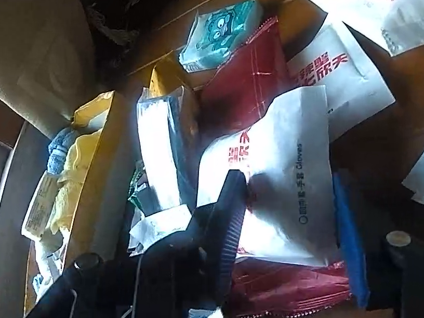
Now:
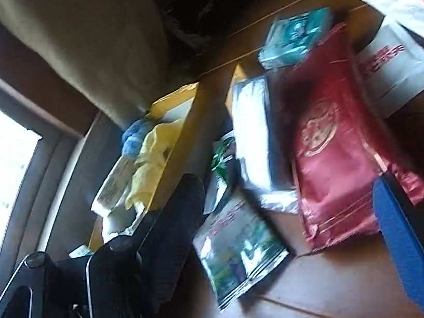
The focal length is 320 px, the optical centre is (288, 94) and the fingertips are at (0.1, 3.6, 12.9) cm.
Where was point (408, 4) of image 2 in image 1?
out of view
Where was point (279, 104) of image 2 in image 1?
[193, 125]
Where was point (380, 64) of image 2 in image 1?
[316, 78]
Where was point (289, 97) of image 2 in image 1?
[203, 117]
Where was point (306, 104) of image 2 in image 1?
[222, 127]
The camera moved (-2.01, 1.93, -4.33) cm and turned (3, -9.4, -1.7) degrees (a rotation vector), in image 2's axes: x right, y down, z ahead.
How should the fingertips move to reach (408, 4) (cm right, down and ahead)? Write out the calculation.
Same point in image 1: out of view, so can't triangulate
Depth: about 20.5 cm
Right of the camera: about 8.3 cm
Down from the camera: about -6.2 cm
From the fingertips = (right, down, depth) - fingertips = (8.3, -6.2, 20.5) - (0.1, 3.6, 12.9) = (8.2, -9.8, 7.6) cm
Between the fingers? no
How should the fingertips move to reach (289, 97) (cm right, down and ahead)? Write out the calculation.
Same point in image 1: (203, 117)
Lens distortion: small
Corrected for the turn = (203, 117) rotated by (-3, 9.4, 1.7) degrees = (256, 131)
Shift in y = 131 - 97 = 34 px
Pixels from centre = 131 - 94 = 37 px
Depth = (focal length * move down - pixels from centre * move ahead) / shift = (320 * 1.93 - 37 * (-4.33)) / 34 = (617.6 - (-160.21)) / 34 = 777.81 / 34 = 22.9 cm
Right of the camera = (x - centre x) * depth / focal length = (289 - 288) * 22.9 / 320 = 0.1 cm
Down from the camera = (y - centre y) * depth / focal length = (97 - 94) * 22.9 / 320 = 0.2 cm
From the fingertips = (right, down, depth) - fingertips = (0.1, 0.2, 22.9) - (0.1, 3.6, 12.9) = (0.0, -3.4, 10.0) cm
Between the fingers? no
